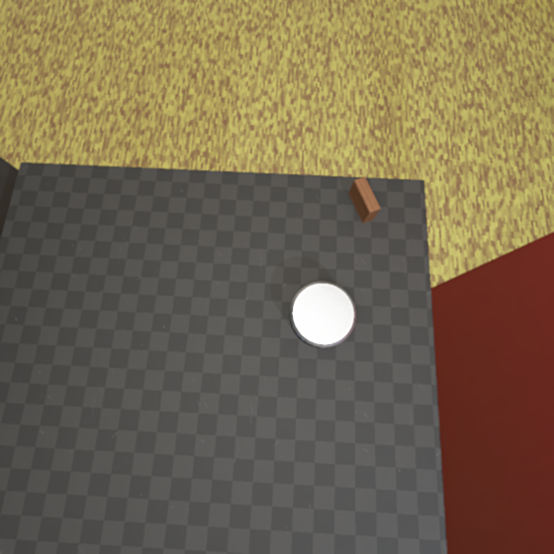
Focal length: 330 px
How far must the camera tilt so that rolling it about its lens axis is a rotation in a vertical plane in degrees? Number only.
76
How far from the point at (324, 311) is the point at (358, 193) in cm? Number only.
17
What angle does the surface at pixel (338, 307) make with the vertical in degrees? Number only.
90
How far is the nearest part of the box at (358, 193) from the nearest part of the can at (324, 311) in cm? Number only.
11
